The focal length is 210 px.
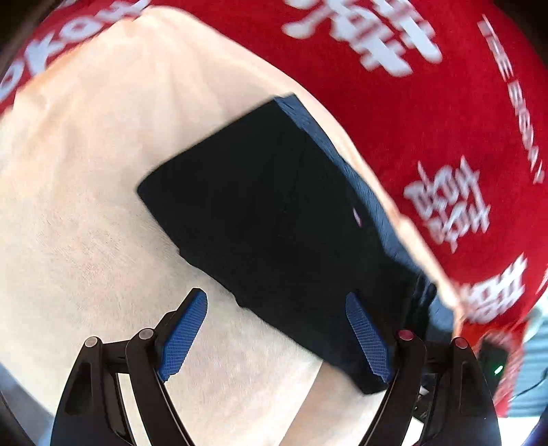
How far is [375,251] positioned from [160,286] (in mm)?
224

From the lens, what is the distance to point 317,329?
0.175 m

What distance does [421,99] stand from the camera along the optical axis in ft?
0.597

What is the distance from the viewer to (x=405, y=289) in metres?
0.255

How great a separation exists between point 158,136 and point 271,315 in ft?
0.538

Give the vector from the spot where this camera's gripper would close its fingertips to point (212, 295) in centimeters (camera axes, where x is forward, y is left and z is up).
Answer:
(0.8, 4.5, -0.8)

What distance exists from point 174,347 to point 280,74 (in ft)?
0.953

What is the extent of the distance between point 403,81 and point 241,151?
8.84 inches

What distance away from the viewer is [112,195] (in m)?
0.108

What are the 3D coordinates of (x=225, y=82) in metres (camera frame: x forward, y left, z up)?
(0.170, 0.052, 0.155)

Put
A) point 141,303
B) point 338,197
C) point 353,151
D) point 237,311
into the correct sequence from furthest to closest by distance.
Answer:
point 353,151, point 338,197, point 237,311, point 141,303

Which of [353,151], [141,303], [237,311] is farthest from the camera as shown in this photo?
[353,151]

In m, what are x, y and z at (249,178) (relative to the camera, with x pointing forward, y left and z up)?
(0.149, 0.020, 0.040)

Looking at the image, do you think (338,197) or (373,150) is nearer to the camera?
(338,197)

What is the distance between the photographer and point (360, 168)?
0.271 meters

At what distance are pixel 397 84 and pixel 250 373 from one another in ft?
1.138

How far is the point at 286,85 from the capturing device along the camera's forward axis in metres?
0.216

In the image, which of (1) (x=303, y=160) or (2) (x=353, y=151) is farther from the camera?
(2) (x=353, y=151)

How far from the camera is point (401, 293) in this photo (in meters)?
0.252

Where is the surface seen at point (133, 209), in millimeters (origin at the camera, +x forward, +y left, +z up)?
(116, 95, 17)

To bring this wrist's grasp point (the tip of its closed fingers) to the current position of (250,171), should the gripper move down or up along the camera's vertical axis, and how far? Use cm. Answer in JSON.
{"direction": "up", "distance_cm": 8.1}

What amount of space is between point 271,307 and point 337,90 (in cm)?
26.9

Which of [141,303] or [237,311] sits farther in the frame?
[237,311]

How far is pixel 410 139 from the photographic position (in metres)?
0.235

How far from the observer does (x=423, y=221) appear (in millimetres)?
316

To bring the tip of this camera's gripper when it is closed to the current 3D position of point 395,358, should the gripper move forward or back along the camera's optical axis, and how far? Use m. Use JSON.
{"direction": "back", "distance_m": 0.072}

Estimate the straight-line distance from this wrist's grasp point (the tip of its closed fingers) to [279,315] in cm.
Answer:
4.1
